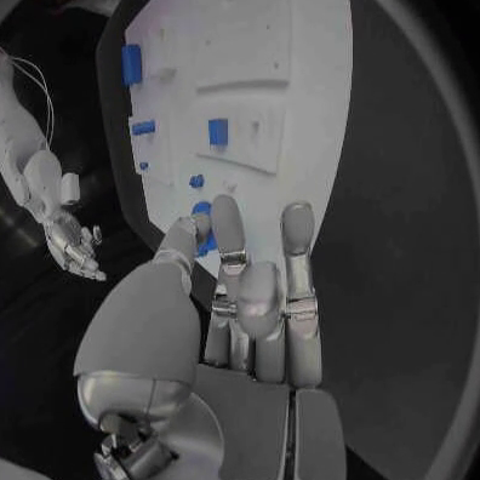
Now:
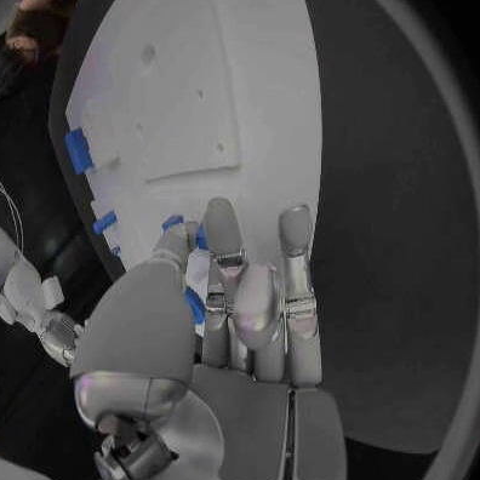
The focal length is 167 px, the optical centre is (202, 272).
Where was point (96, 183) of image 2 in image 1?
[141, 97]
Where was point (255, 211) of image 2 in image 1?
[294, 124]
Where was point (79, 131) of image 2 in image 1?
[137, 48]
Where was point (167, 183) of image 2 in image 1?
[220, 93]
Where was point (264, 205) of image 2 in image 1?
[303, 120]
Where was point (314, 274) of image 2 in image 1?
[338, 199]
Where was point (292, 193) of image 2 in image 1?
[328, 114]
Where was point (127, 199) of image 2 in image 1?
[173, 109]
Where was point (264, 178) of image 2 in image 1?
[307, 98]
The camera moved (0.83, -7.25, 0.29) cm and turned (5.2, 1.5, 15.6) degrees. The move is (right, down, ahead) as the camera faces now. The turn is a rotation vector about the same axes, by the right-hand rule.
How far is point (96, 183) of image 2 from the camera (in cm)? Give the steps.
Same point in image 1: (141, 97)
Lens distortion: too large to triangulate
Depth by eye ≈ 25.2 cm
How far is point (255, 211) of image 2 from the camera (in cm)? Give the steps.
Same point in image 1: (294, 124)
Lens distortion: too large to triangulate
Depth by eye ≈ 11.8 cm
